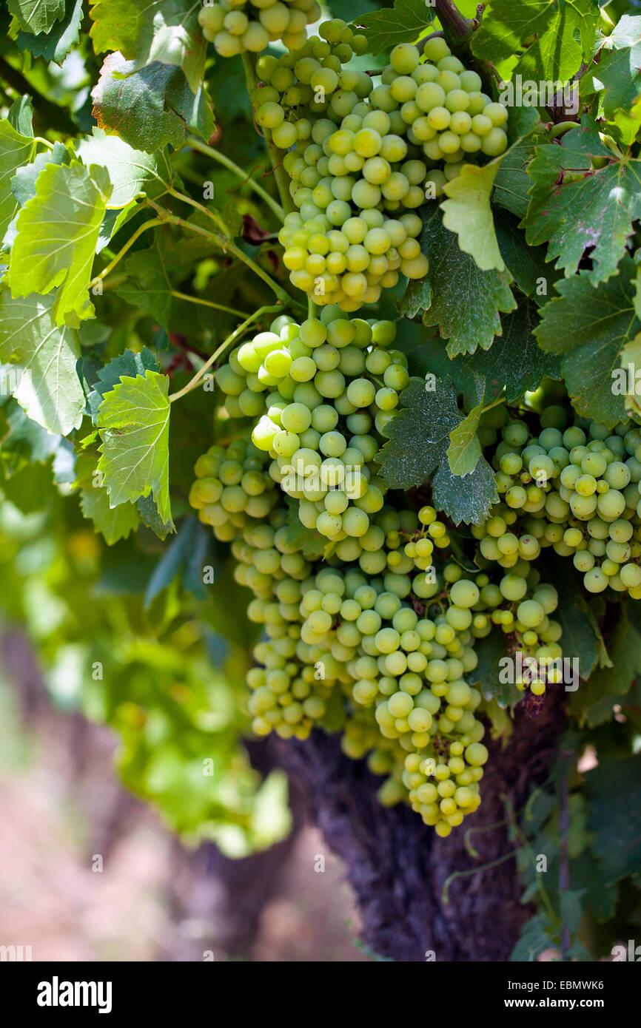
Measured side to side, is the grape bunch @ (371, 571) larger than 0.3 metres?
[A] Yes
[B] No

B

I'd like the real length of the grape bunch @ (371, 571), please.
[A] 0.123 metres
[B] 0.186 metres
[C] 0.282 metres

C

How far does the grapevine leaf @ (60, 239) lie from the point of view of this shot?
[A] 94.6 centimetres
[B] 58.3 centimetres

B

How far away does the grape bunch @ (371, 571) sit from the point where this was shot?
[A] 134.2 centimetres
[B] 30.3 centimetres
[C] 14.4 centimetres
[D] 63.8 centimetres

D

